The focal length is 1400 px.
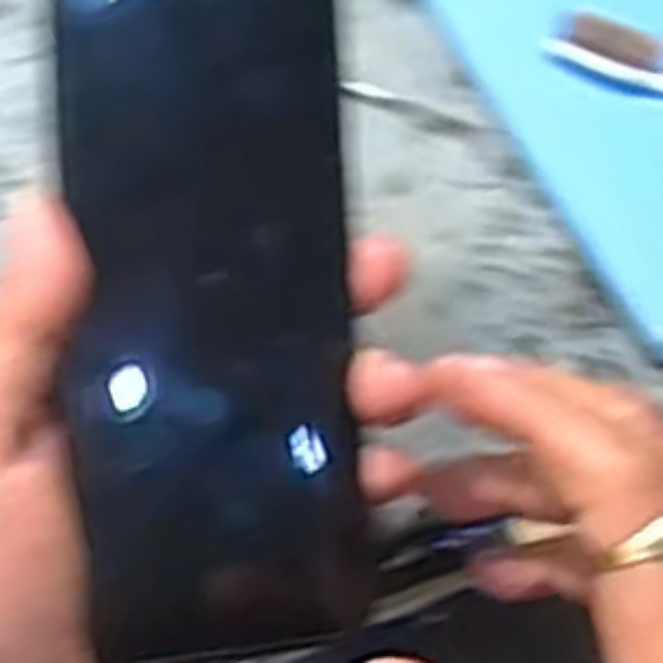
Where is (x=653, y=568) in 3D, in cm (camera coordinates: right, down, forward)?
(6.0, 4.5, 27.9)

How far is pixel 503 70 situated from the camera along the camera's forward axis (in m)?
0.428

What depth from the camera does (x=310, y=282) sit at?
1.089ft

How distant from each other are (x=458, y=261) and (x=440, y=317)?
0.064 ft

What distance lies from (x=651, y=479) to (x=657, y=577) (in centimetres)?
1.9

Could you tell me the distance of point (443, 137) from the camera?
1.395 ft

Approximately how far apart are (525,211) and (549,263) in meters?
0.018

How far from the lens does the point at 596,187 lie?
0.407 metres

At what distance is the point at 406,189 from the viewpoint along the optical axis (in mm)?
420

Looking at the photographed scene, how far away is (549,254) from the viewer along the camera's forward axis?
40.9 centimetres

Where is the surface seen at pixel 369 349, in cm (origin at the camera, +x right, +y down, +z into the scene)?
(0.9, 0.4, 33.6)

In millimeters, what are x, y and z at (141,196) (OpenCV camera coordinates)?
(-43, -31, 317)

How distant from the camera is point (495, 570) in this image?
36.2 centimetres

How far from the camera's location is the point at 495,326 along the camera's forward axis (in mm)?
400

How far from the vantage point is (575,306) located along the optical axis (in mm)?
402

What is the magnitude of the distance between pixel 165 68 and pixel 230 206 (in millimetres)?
36

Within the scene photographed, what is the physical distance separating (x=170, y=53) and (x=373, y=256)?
6.8cm
